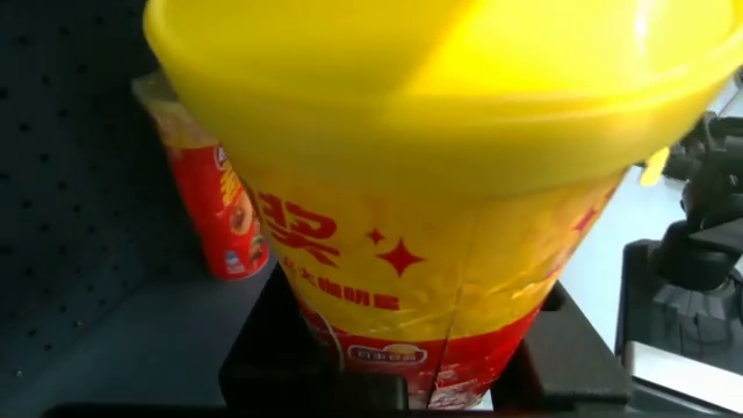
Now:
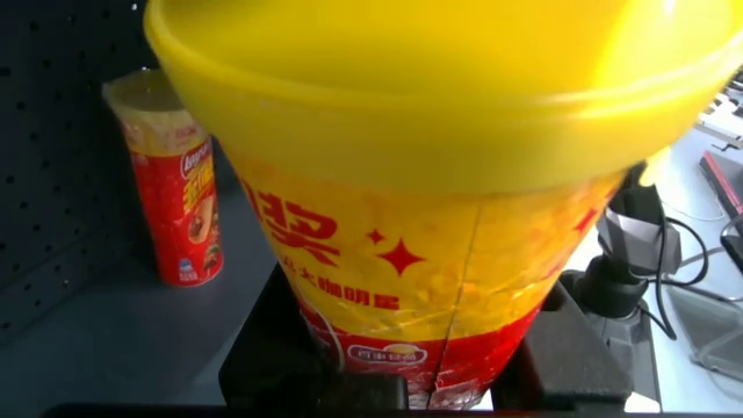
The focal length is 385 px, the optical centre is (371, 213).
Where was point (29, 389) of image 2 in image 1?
[101, 382]
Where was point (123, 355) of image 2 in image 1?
[181, 349]
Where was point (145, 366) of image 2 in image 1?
[202, 358]
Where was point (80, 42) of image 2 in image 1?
[110, 43]
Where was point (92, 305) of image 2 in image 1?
[150, 303]
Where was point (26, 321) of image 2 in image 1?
[92, 319]
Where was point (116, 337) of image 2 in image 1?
[174, 331]
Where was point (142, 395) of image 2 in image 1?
[201, 386]
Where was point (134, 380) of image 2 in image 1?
[192, 372]
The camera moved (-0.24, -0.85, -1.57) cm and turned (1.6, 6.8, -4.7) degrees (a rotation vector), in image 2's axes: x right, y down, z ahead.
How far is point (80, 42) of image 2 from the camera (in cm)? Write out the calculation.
Match in image 1: (110, 43)
Lens distortion: small
Without the rotation = (110, 43) rotated by (-1.6, -6.8, 4.7) degrees = (58, 16)
Shift in y = 16 − 42 = -26 px
Pixels from centre = 16 − 213 = -197 px
Depth = (focal length × move down − pixels from centre × move ahead) / shift = (385 × (-0.85) − (-197) × (-1.57)) / (-26) = (-327.25 − 309.29) / (-26) = -636.54 / (-26) = 24.5 cm
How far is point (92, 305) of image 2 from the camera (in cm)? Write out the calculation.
Match in image 1: (150, 303)
Lens distortion: small
Without the rotation = (150, 303) rotated by (-1.6, -6.8, 4.7) degrees = (75, 300)
Shift in x = 75 − 92 = -17 px
Pixels from centre = 75 − 371 = -296 px
Depth = (focal length × move right − pixels from centre × move ahead) / shift = (385 × (-0.24) − (-296) × (-1.57)) / (-17) = (-92.4 − 464.72) / (-17) = -557.12 / (-17) = 32.8 cm
